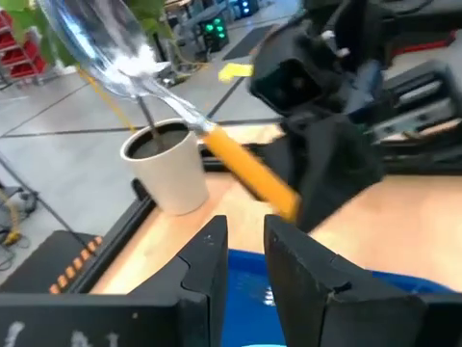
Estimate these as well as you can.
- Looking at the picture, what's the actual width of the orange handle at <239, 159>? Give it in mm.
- 15mm
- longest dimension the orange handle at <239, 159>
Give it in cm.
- 7.2cm
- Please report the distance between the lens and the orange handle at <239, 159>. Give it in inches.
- 7.1in
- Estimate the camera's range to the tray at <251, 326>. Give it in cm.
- 36.0cm
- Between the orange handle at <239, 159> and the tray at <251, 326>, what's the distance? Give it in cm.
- 25.9cm
